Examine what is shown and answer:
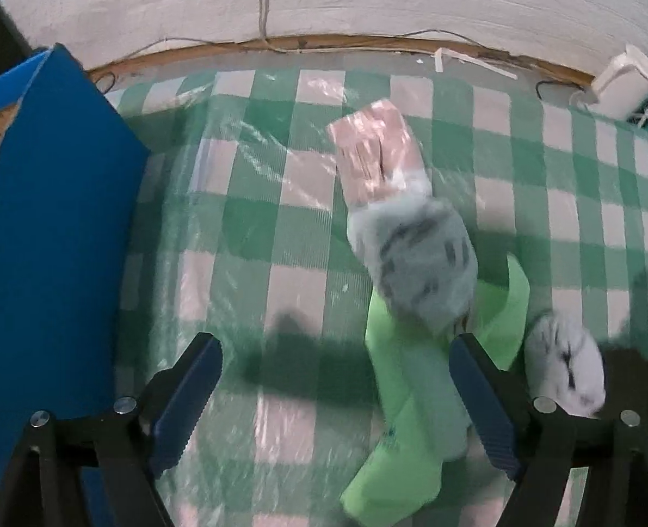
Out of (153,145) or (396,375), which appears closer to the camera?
(396,375)

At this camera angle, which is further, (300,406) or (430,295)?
(300,406)

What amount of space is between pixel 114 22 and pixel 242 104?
2.535 feet

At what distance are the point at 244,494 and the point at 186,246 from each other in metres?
0.14

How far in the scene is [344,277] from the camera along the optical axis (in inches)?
7.13

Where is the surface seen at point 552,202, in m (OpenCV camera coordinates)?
(0.162, -0.041, 0.194)

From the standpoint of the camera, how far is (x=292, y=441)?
15.7cm

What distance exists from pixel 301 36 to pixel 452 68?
14.96 inches

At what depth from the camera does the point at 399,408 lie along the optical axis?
0.534 feet

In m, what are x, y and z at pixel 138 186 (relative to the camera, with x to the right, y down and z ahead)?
(-0.126, -0.050, 0.197)

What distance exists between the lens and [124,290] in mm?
183

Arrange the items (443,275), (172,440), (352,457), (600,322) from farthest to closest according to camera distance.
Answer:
(600,322) > (352,457) > (443,275) > (172,440)

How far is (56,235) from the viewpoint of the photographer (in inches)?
4.82

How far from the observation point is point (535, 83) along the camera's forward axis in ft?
2.17

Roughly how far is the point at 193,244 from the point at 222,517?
155 mm

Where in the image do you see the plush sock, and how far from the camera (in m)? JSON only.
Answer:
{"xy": [411, 260], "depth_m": 0.139}

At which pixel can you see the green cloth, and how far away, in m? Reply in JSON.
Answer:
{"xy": [405, 423], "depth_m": 0.157}

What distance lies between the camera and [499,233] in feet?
0.63

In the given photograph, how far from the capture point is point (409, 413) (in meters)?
0.16

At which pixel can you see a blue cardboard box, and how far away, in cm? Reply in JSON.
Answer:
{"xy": [47, 260], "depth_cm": 11.7}
